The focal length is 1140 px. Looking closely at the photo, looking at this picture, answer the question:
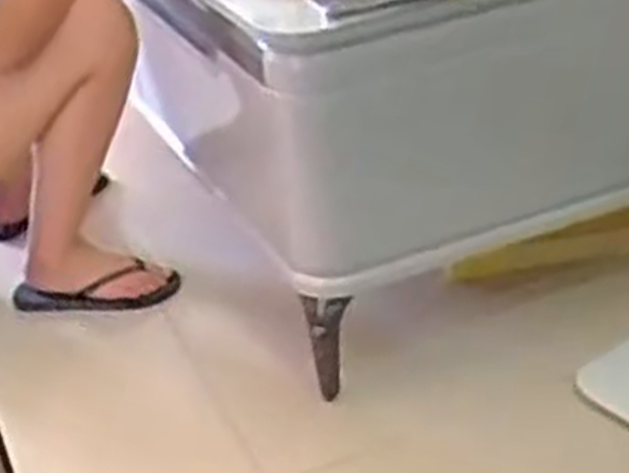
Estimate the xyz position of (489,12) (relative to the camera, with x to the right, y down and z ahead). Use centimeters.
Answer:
(19.6, -25.0, 128.3)

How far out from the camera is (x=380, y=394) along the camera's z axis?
1511 millimetres

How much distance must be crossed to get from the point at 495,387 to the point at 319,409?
0.832 ft

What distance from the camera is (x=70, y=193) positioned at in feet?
5.568

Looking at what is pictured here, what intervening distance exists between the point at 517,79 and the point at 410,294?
0.308 meters

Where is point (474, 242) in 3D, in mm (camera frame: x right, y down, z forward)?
(207, 8, 1465)

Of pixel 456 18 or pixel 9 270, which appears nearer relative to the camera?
pixel 456 18

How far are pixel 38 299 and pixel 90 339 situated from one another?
0.115 m

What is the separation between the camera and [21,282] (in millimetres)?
1752

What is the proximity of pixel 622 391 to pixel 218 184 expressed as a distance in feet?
2.316

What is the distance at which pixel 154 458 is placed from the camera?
1326 mm

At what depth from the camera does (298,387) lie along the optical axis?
1.534 meters

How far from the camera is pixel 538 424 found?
5.035 feet

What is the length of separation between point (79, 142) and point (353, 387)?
528 mm

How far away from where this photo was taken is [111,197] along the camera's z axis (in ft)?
7.280

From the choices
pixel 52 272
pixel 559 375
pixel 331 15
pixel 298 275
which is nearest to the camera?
pixel 331 15

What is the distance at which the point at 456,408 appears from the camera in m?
1.528

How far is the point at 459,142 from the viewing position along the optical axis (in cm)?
151.0

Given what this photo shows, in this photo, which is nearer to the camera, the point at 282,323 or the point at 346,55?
the point at 346,55

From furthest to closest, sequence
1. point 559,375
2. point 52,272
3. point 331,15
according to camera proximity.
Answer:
point 52,272, point 559,375, point 331,15

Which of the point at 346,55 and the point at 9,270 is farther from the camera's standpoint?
the point at 9,270

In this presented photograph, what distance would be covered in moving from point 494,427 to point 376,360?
0.597 feet

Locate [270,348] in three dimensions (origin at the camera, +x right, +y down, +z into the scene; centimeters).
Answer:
(-6.6, 16.7, 169.3)
